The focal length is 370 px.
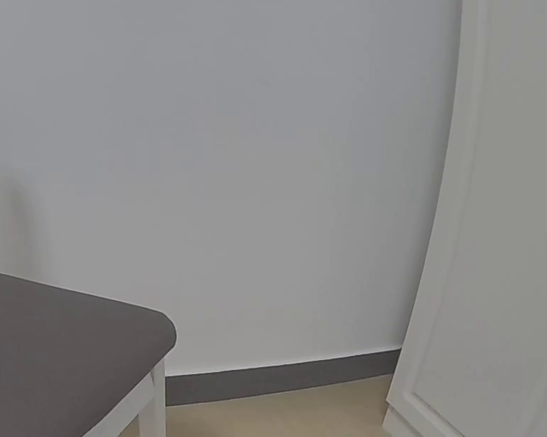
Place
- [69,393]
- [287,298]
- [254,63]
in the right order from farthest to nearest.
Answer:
1. [287,298]
2. [254,63]
3. [69,393]

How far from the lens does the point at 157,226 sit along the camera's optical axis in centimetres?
73.2

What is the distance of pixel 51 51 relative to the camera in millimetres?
592

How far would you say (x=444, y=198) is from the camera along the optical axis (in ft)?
2.326

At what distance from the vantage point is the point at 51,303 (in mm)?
360

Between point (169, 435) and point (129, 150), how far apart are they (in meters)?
0.626

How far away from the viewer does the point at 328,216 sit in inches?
34.95

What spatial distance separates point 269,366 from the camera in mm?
902

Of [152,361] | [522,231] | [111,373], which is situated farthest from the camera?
[522,231]

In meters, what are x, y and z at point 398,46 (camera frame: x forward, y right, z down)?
(0.879, 0.315, -0.438)

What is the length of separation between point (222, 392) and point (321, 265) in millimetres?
415

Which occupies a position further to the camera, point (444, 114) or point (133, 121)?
point (444, 114)

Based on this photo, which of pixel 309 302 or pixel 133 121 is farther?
pixel 309 302

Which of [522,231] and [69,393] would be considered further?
[522,231]

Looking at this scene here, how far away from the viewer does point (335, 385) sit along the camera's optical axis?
1.001 metres

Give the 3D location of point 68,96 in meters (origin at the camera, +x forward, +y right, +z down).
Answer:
(0.621, -0.377, -0.243)

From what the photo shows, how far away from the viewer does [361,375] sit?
40.87 inches

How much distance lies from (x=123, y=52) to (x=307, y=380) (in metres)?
0.919

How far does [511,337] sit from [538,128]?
34.9cm

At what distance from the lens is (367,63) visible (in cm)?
85.3

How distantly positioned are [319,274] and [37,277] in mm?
652

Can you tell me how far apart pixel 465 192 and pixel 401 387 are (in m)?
0.462

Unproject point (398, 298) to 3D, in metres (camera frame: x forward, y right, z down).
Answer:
(1.039, 0.374, 0.228)
